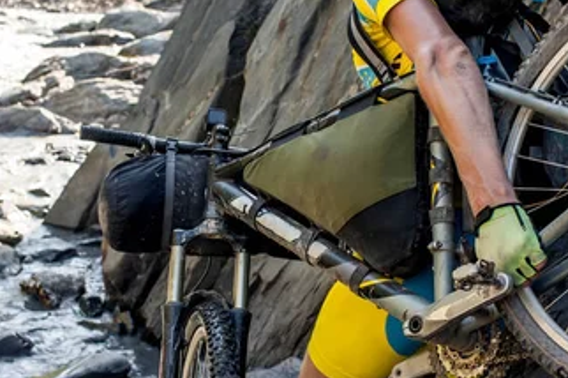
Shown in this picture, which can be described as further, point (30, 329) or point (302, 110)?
point (30, 329)

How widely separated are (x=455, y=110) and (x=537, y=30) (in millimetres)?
754

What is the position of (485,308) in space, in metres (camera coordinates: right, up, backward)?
(0.58, -0.34, -3.05)

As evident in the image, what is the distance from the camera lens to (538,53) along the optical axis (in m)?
3.22

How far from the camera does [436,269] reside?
3.18 m

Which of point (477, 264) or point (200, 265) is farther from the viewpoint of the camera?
point (200, 265)

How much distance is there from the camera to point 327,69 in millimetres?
7579

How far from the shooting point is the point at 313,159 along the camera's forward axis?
3.49 m

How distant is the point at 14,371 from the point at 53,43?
65.8 feet

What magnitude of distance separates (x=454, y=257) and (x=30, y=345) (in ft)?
20.8

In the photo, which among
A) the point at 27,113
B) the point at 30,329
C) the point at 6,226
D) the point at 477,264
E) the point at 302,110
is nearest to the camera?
the point at 477,264

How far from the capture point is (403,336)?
3489 mm

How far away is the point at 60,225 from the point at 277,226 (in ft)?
28.2

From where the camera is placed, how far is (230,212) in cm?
430

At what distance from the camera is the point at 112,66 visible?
21184 mm

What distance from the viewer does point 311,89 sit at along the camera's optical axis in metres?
7.65

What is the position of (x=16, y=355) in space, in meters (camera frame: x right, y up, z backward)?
(-2.21, -1.38, -8.67)

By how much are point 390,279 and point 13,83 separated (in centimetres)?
1940

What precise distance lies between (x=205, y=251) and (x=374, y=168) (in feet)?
4.62

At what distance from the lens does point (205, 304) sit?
430cm

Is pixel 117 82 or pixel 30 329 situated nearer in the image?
pixel 30 329

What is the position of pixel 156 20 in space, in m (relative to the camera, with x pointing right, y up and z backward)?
(-3.24, 4.26, -26.36)

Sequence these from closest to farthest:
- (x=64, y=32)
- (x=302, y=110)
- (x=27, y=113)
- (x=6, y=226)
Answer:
(x=302, y=110)
(x=6, y=226)
(x=27, y=113)
(x=64, y=32)
